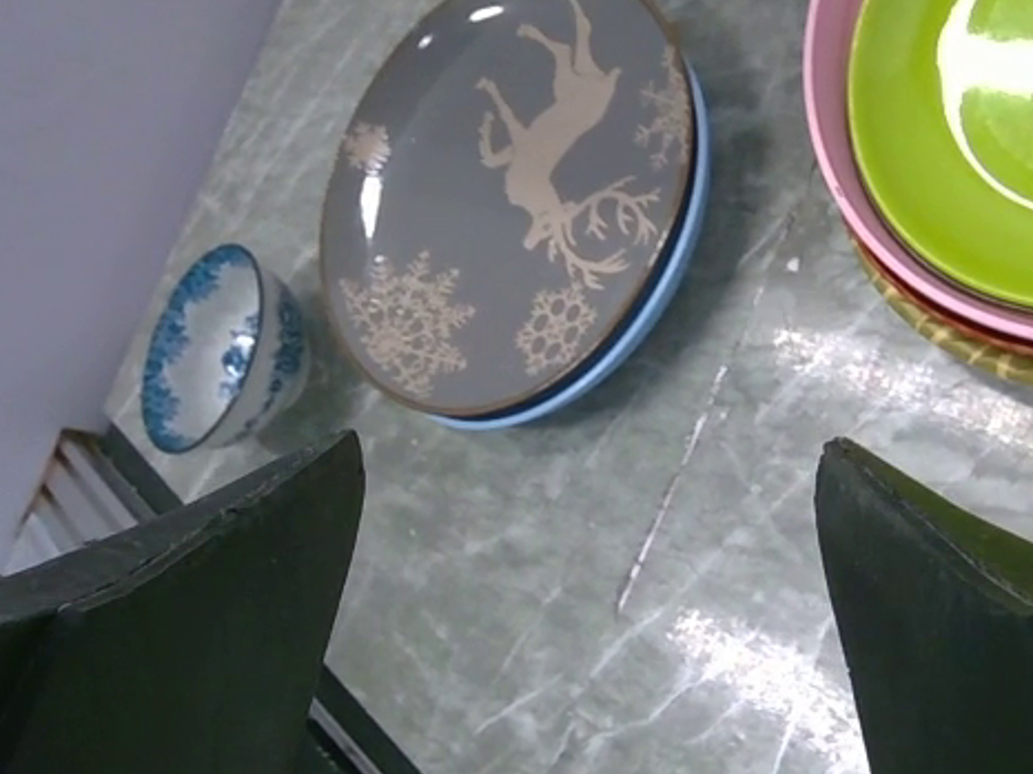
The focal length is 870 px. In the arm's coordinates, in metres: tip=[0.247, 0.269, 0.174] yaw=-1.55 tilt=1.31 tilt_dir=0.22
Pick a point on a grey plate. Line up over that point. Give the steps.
Grey plate: pixel (510, 187)
Where the gripper would land: (924, 563)
Gap right in the image ≈ -0.158 m
Gap up in the image ≈ 0.180 m
Image right, in the arm's axes = (cos(yaw), sin(yaw)) = (cos(-1.55), sin(-1.55)) = (0.021, -1.000)
Image up, in the arm's axes = (-sin(yaw), cos(yaw)) = (1.000, 0.021)
Move = gap right × image right + gap up × image up = -0.158 × (0.021, -1.000) + 0.180 × (1.000, 0.021) = (0.177, 0.162) m
New position = tip + move = (0.247, 0.269) + (0.177, 0.162) = (0.424, 0.431) m
Length of the move = √(0.177² + 0.162²) = 0.240 m
Lined up before the move (within 0.02 m)? 0.240 ≥ 0.02, so no
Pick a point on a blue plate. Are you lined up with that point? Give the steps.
Blue plate: pixel (677, 265)
Where the gripper would land: (924, 563)
Gap right in the image ≈ -0.068 m
Gap up in the image ≈ 0.111 m
Image right, in the arm's axes = (cos(yaw), sin(yaw)) = (cos(-1.55), sin(-1.55)) = (0.021, -1.000)
Image up, in the arm's axes = (-sin(yaw), cos(yaw)) = (1.000, 0.021)
Move = gap right × image right + gap up × image up = -0.068 × (0.021, -1.000) + 0.111 × (1.000, 0.021) = (0.110, 0.070) m
New position = tip + move = (0.247, 0.269) + (0.110, 0.070) = (0.357, 0.339) m
Length of the move = √(0.110² + 0.070²) = 0.130 m
Lined up (within 0.02 m)? 0.130 ≥ 0.02, so no
